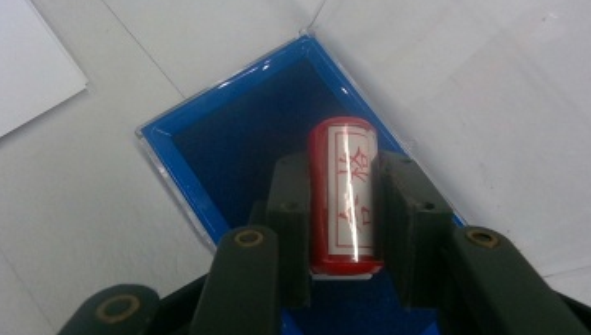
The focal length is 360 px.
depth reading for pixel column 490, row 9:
188 mm
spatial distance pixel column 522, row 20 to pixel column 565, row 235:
116 mm
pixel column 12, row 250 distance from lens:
141 mm
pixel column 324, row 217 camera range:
89 mm
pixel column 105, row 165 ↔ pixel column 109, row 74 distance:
42 mm
